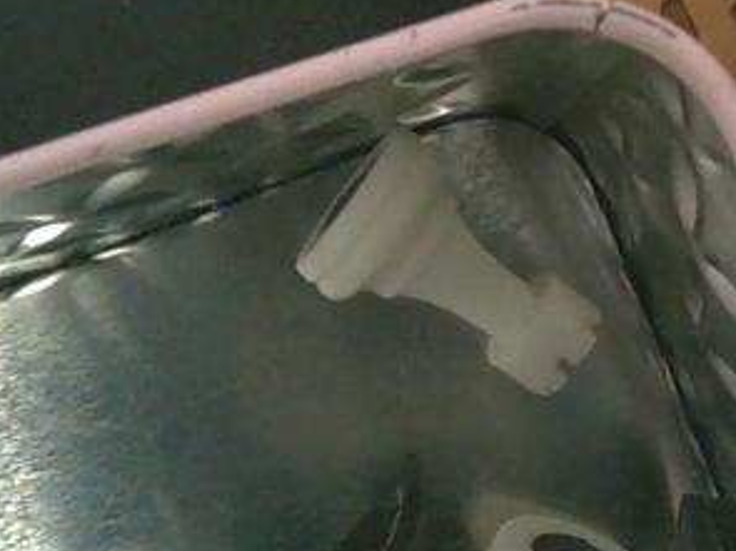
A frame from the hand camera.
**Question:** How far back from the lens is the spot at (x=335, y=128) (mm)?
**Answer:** Close to 81 mm.

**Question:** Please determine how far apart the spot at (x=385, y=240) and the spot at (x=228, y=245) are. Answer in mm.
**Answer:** Just about 23 mm.

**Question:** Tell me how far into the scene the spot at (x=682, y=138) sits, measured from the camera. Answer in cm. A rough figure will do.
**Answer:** 7 cm.

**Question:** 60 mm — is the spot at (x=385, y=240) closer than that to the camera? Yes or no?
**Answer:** no

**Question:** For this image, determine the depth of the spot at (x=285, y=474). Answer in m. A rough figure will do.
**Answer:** The depth is 0.11 m.

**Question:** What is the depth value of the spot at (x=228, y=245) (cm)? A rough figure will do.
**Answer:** It's roughly 11 cm from the lens.

